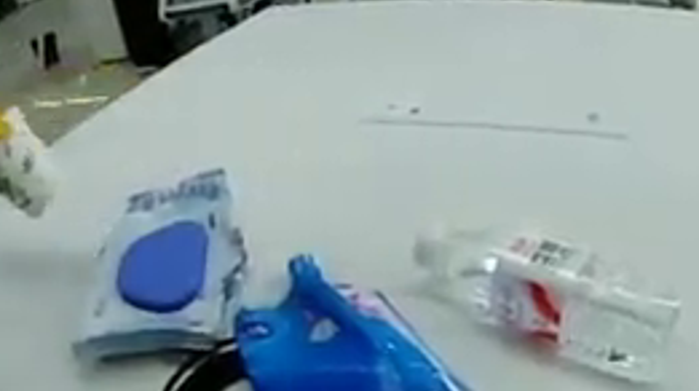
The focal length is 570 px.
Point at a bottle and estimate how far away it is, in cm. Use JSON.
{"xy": [539, 287], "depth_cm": 29.7}
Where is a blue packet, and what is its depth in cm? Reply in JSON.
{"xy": [172, 261], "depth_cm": 42.4}
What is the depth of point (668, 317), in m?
0.267
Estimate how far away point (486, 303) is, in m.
0.339
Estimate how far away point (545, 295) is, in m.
0.295
